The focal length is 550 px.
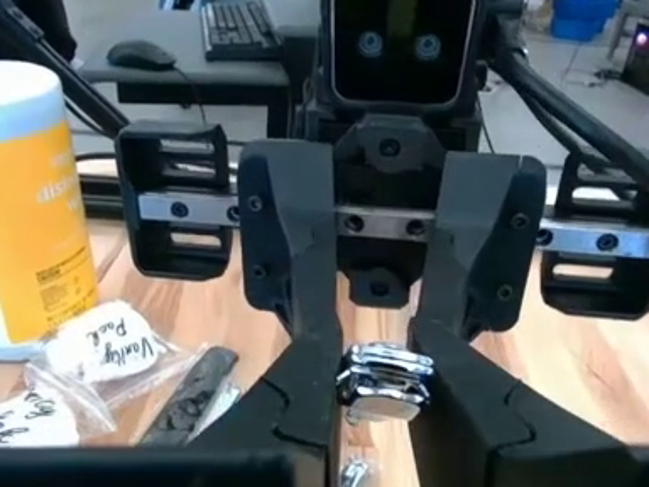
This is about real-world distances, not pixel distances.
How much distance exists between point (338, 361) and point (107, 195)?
2.113ft

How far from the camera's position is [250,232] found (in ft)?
0.57

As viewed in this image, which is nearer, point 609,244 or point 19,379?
point 609,244

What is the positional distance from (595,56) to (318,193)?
5848 mm

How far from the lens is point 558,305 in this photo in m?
0.19

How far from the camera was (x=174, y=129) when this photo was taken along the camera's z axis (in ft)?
0.61

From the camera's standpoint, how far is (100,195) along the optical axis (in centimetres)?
66.6

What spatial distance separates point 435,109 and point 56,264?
1.131 feet

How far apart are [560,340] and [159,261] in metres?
0.42

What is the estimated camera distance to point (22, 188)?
14.81 inches

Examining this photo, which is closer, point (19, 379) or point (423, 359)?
point (423, 359)

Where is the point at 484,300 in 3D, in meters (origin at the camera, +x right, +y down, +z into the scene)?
(0.050, 0.018, 0.173)

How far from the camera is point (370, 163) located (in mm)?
184

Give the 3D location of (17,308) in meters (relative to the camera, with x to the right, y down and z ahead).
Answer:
(-0.234, 0.050, 0.416)

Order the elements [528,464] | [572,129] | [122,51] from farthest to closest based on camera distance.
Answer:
[122,51], [572,129], [528,464]

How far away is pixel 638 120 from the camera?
3.77 metres

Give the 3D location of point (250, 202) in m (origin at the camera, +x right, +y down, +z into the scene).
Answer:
(-0.023, -0.013, 0.170)

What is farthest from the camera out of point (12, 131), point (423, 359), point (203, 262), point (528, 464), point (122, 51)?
point (122, 51)

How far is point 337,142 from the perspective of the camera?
0.611 ft

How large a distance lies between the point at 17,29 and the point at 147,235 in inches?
17.96

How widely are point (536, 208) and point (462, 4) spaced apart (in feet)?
0.21

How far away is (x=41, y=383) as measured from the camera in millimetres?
395

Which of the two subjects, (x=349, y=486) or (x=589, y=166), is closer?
(x=589, y=166)
